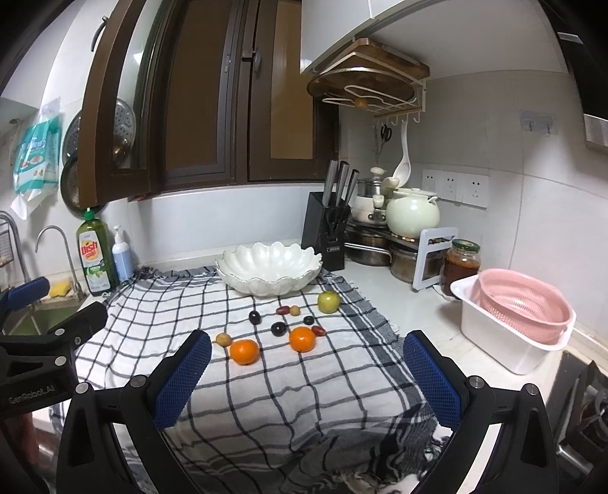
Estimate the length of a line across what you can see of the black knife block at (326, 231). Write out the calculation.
Actual size ≈ 13.2 cm
Edge pixels: (303, 229), (344, 233)
Apparent size = √((344 − 303)² + (233 − 229)²) = 41 px
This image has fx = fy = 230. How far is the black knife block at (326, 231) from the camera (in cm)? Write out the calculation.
Distance = focal length × actual size ÷ apparent size = 230 × 13.2 ÷ 41 = 74.0 cm
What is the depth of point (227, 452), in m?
0.210
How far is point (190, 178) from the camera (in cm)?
74.2
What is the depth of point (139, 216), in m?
0.585
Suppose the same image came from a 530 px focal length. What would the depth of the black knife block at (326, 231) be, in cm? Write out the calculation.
Distance = focal length × actual size ÷ apparent size = 530 × 13.2 ÷ 41 = 170.6 cm
